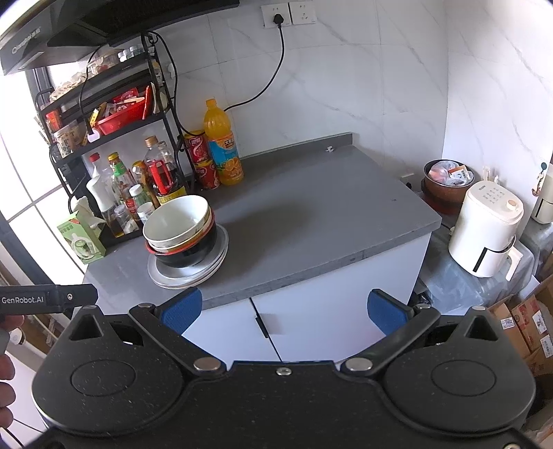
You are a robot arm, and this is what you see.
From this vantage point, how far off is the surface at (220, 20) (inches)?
21.3 in
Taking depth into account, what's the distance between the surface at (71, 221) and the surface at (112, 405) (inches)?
29.4 in
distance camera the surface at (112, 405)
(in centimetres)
3.4 cm
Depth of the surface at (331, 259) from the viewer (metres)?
0.503 m
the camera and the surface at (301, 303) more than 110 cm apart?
no
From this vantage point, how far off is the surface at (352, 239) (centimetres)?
53.6 cm
